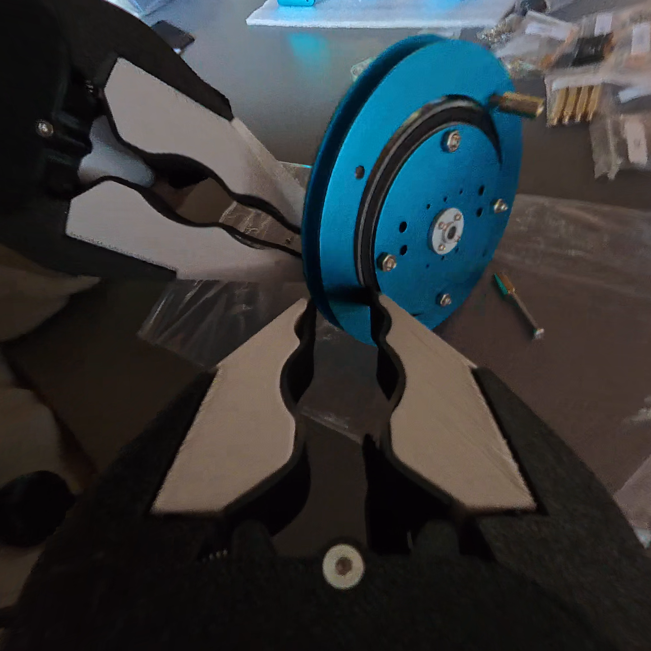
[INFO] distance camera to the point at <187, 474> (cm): 6.9
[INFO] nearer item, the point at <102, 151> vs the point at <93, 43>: point at <93, 43>
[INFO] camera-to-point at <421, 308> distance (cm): 16.5
